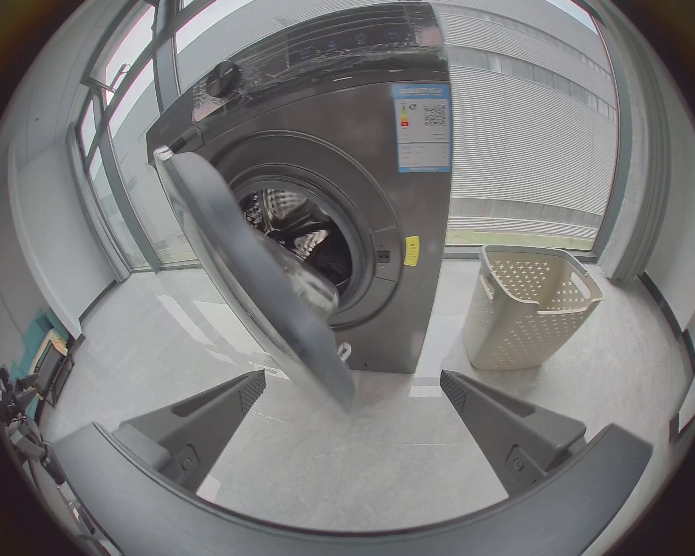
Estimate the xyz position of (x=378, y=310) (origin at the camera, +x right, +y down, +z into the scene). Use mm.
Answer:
(65, 69, 395)

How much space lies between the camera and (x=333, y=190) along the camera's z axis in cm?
26.2

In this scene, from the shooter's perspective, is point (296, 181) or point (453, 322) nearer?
point (296, 181)

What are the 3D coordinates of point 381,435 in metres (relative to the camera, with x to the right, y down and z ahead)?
(0.095, 0.452, 0.437)

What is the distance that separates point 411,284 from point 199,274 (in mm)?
1840

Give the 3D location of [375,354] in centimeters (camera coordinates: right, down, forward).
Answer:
(7.9, 22.0, 51.3)

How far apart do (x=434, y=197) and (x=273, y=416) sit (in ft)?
2.404

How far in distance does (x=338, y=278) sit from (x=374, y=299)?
0.352 feet

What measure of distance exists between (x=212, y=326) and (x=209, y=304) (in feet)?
0.792

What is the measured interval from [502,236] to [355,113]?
1.203 metres

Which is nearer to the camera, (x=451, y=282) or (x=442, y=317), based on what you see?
(x=442, y=317)

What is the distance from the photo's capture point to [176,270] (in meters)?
1.631

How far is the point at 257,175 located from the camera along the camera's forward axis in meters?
0.265

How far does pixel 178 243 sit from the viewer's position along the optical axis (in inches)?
59.92

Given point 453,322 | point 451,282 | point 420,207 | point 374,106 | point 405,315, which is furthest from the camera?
point 451,282

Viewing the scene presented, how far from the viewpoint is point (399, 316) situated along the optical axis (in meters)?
0.390

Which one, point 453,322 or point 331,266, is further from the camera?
point 453,322

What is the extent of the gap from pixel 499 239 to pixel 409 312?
3.396 ft

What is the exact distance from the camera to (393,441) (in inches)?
16.46

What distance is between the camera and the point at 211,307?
3.369ft

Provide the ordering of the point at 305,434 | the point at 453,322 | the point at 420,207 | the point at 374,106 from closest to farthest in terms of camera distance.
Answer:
the point at 374,106 → the point at 420,207 → the point at 305,434 → the point at 453,322

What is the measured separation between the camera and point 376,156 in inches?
8.38

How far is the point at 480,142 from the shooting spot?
2.128 feet
